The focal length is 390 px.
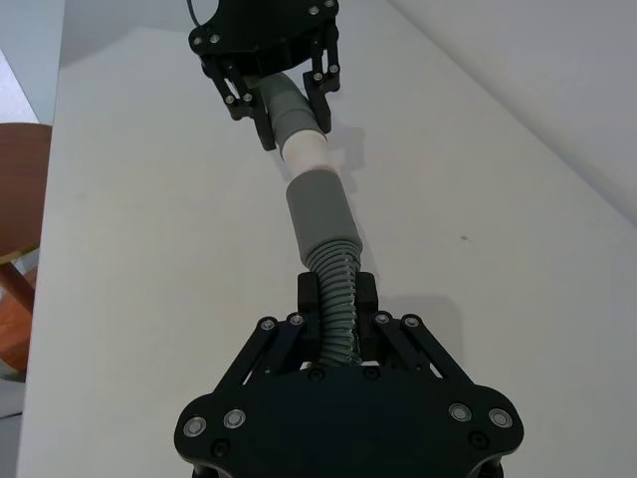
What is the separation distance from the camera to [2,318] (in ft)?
2.858

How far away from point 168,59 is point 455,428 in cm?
49.2

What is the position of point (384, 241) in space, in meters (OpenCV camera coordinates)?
(0.053, 0.002, 0.326)

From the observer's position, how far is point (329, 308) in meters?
0.161

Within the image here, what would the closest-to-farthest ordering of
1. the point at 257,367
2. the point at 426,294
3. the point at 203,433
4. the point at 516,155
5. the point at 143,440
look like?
the point at 203,433 < the point at 257,367 < the point at 143,440 < the point at 426,294 < the point at 516,155

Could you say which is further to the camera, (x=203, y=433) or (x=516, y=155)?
(x=516, y=155)

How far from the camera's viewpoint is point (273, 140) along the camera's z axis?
224 mm

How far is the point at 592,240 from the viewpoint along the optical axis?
0.333m

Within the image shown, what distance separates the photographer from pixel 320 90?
0.217 metres

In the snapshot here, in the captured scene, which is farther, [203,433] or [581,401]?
[581,401]

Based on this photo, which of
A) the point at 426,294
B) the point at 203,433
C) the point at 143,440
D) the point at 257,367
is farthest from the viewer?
the point at 426,294

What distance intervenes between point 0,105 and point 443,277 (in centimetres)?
154.3

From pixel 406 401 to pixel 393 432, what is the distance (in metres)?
0.011

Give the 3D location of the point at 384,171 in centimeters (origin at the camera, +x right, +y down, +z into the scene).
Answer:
(6.2, -6.4, 37.6)

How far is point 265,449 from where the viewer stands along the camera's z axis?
0.098 m

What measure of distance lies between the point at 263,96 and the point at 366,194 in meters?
0.158

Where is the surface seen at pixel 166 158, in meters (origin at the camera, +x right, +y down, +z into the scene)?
(-0.142, -0.074, 0.359)

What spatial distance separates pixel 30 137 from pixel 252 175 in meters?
0.790

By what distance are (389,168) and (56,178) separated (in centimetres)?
30.3

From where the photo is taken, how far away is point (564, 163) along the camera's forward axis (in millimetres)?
396

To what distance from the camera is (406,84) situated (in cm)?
46.6

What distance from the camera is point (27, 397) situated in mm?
229

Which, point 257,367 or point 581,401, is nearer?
point 257,367
